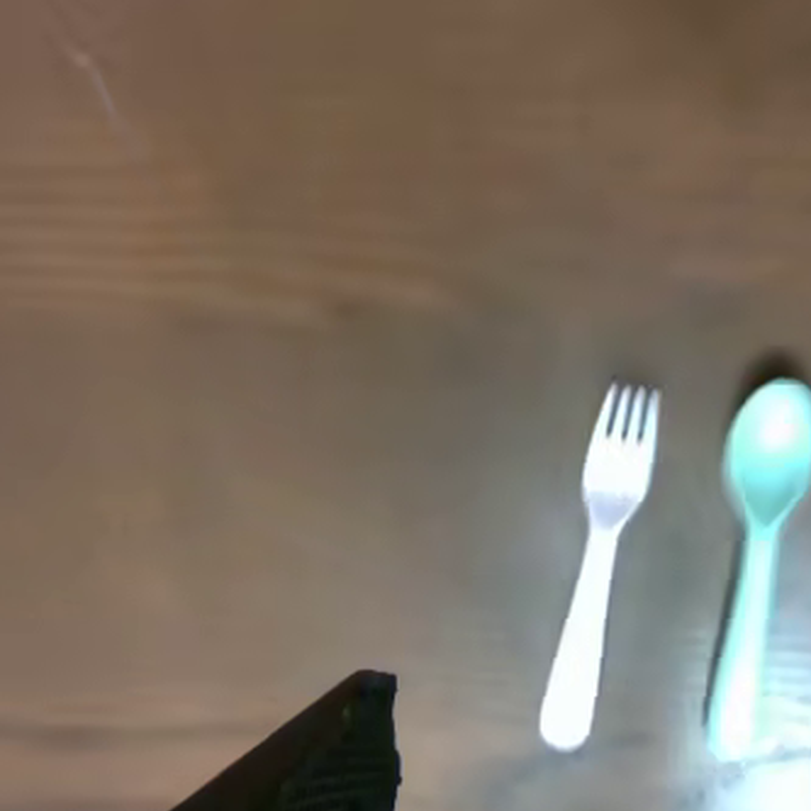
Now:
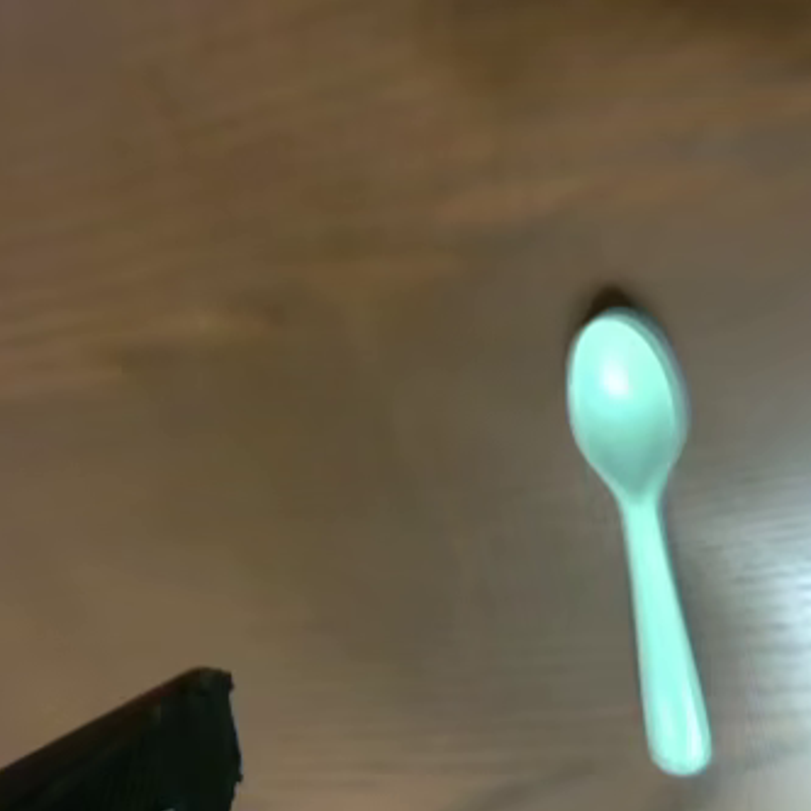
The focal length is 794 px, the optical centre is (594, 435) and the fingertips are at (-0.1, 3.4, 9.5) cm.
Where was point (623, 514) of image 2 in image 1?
[748, 537]
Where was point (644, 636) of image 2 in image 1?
[734, 638]
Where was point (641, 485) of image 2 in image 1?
[771, 517]
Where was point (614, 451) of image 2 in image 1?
[757, 486]
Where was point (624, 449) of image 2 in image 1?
[765, 485]
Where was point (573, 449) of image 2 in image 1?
[719, 476]
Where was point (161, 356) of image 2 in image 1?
[370, 315]
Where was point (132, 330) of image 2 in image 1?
[352, 286]
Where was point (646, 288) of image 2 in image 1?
out of view
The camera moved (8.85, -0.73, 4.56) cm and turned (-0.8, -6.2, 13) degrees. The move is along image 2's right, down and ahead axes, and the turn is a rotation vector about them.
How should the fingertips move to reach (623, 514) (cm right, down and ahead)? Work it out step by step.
In image 1: (748, 537)
Lens distortion: small
With the camera's turn undone = (748, 537) rotated by (0.8, 6.2, -13) degrees = (857, 480)
Disparity in x = 857 − 623 = 234 px
Pixels from centre = 857 − 594 = 263 px
Depth = (focal length × move right − pixels from centre × move ahead) / disparity = (794 × 8.85 − 263 × 4.56) / 234 = (7026.9 − 1199.28) / 234 = 5827.62 / 234 = 24.9 cm
Right of the camera = (x − centre x) × depth / focal length = (623 − 594) × 24.9 / 794 = 0.9 cm
Down from the camera = (y − centre y) × depth / focal length = (514 − 435) × 24.9 / 794 = 2.5 cm
From the fingertips = (right, down, depth) − fingertips = (0.9, 2.5, 24.9) − (-0.1, 3.4, 9.5) = (1.0, -0.9, 15.4) cm
If I closed now, would that point be between the fingertips? no
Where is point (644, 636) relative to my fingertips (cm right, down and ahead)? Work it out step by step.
In image 1: (734, 638)
Lens distortion: small
With the camera's turn undone = (734, 638) rotated by (0.8, 6.2, -13) degrees = (866, 584)
Disparity in x = 866 − 644 = 222 px
Pixels from centre = 866 − 594 = 272 px
Depth = (focal length × move right − pixels from centre × move ahead) / disparity = (794 × 8.85 − 272 × 4.56) / 222 = (7026.9 − 1240.32) / 222 = 5786.58 / 222 = 26.1 cm
Right of the camera = (x − centre x) × depth / focal length = (644 − 594) × 26.1 / 794 = 1.6 cm
Down from the camera = (y − centre y) × depth / focal length = (636 − 435) × 26.1 / 794 = 6.6 cm
From the fingertips = (right, down, depth) − fingertips = (1.6, 6.6, 26.1) − (-0.1, 3.4, 9.5) = (1.7, 3.2, 16.6) cm
If I closed now, would that point be between the fingertips? no
